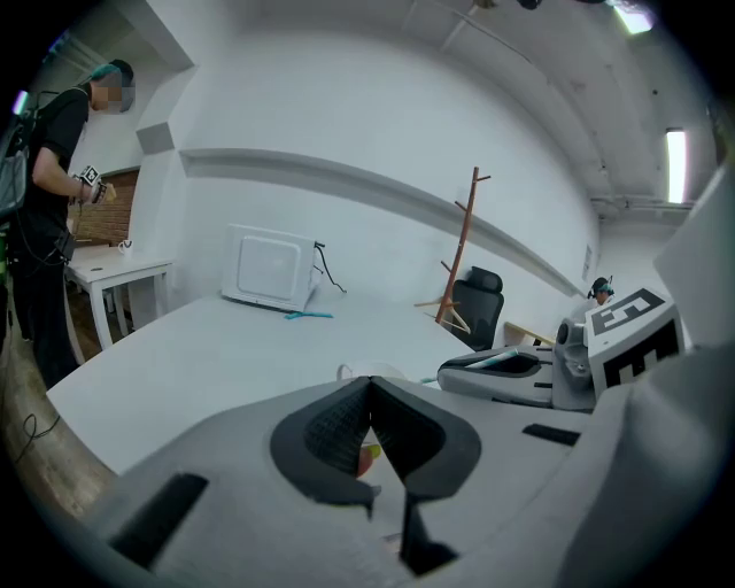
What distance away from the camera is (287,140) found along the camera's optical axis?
0.75 metres

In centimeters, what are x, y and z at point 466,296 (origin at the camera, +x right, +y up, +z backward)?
(77.3, -3.2, -125.2)

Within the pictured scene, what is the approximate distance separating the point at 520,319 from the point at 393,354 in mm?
2008

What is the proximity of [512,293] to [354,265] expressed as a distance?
1599 millimetres

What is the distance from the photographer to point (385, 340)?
534 mm

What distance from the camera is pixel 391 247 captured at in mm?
1146

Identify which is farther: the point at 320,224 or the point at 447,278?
the point at 447,278

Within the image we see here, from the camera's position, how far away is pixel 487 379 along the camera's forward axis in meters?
0.11

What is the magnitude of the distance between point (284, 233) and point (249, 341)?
0.32 m

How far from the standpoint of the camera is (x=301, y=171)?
36.83 inches

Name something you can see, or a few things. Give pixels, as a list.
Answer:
- long ceiling strip lamp [675,160]

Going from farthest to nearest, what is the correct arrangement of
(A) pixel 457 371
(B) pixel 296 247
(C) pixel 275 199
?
(C) pixel 275 199, (B) pixel 296 247, (A) pixel 457 371

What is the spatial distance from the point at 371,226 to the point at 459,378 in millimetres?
1093

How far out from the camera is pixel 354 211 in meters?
1.06

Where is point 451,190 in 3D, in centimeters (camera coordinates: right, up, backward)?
(56.2, 69.1, -99.9)

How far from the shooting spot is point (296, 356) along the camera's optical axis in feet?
1.15

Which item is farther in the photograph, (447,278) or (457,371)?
(447,278)

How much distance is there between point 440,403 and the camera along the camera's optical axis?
0.07 m
